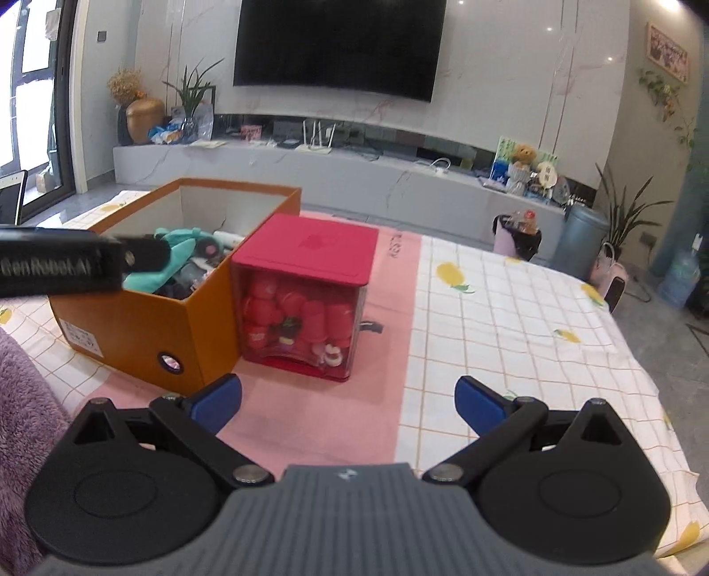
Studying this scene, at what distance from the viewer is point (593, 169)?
154.1cm

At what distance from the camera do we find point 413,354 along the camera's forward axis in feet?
1.197

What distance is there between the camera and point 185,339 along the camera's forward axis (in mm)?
231

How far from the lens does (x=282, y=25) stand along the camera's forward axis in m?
1.411

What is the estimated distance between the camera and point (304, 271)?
0.857 feet

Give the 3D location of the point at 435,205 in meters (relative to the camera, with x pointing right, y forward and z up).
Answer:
(0.454, 1.698, 0.501)

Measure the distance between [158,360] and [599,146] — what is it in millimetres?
2292

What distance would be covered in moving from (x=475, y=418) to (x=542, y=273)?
22.73 inches

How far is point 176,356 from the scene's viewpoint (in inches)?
9.61

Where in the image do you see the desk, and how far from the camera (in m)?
(509, 319), 0.442 m

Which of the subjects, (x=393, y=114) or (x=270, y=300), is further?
(x=393, y=114)

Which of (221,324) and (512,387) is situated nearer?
(221,324)

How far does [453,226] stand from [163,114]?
218.6cm

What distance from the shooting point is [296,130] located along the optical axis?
1869 millimetres

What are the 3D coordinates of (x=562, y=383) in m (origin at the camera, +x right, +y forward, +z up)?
(0.262, 0.341, -0.105)

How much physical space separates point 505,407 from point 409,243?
0.515 m

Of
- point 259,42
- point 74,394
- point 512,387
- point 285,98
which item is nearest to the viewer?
point 74,394

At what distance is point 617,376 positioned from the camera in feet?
1.156

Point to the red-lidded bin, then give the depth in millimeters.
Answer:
[310,251], 288 millimeters
